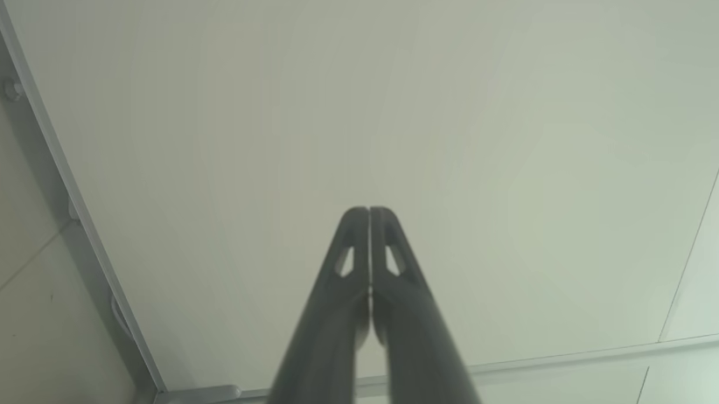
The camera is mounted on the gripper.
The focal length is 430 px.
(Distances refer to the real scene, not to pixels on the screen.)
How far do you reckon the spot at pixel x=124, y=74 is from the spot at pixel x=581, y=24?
0.716 m
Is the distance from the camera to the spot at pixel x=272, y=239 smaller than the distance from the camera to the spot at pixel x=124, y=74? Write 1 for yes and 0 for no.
0
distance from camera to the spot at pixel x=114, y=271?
0.839 m
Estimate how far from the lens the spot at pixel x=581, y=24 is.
0.643 m
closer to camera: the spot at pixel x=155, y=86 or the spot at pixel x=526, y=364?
the spot at pixel x=155, y=86
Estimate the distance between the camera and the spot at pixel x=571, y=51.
0.663 m
